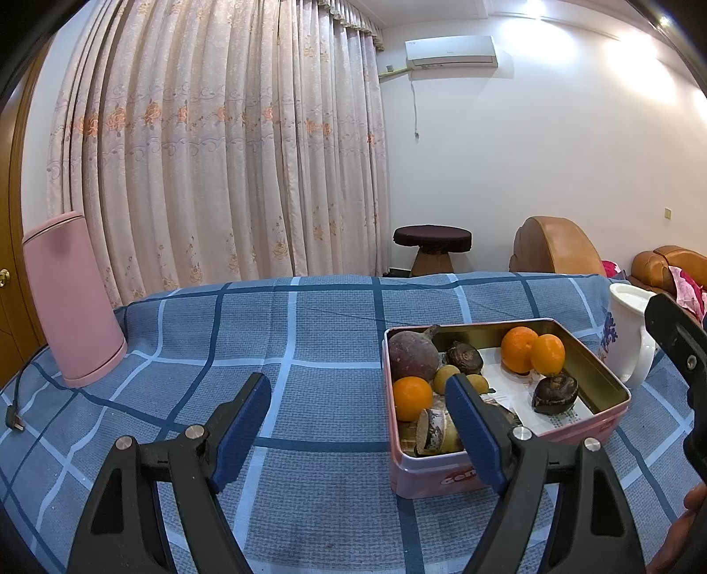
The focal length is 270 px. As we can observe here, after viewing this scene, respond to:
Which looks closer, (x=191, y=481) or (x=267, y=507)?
(x=191, y=481)

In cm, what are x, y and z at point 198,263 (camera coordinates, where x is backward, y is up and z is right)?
(-101.8, 17.4, -67.5)

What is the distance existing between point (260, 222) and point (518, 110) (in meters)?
2.244

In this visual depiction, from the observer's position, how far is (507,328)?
256 mm

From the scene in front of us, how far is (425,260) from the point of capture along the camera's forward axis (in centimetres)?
201.5

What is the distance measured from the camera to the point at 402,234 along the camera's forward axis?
6.383ft

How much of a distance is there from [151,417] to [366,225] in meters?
2.125

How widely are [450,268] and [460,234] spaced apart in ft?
0.965

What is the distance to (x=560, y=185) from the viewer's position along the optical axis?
1.658 metres

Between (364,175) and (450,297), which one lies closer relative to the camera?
(450,297)

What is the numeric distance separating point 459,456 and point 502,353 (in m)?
0.157

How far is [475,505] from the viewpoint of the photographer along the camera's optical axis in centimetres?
12.6

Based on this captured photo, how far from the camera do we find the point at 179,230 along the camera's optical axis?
90.5 cm

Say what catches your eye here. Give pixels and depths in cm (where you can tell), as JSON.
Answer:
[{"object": "pink cylinder", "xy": [71, 300]}, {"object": "white lidded cup", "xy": [628, 336]}, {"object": "blue checked tablecloth", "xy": [309, 345], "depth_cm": 30.3}, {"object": "purple round fruit", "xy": [413, 356], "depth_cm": 22.4}, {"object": "cable", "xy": [13, 411]}, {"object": "pink tin box", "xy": [446, 475], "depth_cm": 12.7}]

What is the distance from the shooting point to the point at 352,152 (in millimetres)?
1841

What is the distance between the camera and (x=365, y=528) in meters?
0.122

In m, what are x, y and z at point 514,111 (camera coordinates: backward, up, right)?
(-1.573, 1.632, 1.340)
